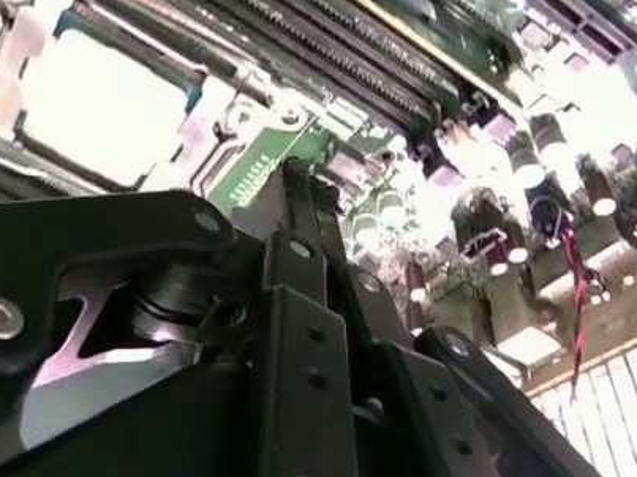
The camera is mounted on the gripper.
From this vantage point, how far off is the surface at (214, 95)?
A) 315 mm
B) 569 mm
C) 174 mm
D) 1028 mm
C) 174 mm
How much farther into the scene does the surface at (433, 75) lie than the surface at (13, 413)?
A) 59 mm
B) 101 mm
B) 101 mm
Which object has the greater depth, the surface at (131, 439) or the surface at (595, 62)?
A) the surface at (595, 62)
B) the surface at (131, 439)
A) the surface at (595, 62)
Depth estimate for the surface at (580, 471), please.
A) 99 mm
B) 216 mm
A) 99 mm
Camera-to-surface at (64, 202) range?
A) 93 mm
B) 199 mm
A) 93 mm
